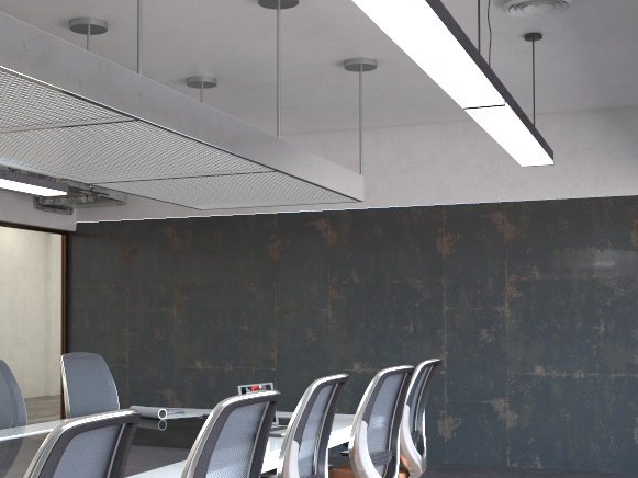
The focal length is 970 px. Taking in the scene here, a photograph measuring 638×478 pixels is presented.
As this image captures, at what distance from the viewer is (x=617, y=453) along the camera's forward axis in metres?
8.98

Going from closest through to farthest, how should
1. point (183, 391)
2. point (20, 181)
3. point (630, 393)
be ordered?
point (20, 181) → point (630, 393) → point (183, 391)

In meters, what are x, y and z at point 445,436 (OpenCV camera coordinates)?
(1.23, 1.94, 9.52)

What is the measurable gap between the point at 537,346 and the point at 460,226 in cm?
138

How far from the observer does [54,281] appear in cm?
1091

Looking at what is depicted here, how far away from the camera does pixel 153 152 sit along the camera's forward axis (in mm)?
5259

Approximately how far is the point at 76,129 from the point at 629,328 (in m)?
6.11

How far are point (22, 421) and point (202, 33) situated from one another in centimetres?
287

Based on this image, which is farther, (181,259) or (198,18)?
(181,259)

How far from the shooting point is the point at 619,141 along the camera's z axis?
30.2 ft

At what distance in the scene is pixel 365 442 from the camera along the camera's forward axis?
16.5ft

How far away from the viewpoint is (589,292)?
9.18m

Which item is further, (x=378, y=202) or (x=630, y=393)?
(x=378, y=202)

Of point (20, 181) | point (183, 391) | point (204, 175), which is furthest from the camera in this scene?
point (183, 391)

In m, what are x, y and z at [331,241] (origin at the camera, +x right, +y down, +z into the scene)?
(0.12, 0.03, 10.08)

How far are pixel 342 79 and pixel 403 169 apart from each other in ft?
6.92

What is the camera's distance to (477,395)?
31.0ft

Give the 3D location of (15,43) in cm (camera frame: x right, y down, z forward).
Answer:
(-108, -70, 346)

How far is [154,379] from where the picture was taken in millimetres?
10654

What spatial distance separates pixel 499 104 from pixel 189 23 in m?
2.47

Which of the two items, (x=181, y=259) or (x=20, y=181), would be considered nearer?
(x=20, y=181)

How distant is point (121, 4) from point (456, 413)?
5341 mm

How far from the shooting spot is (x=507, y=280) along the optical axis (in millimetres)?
9438
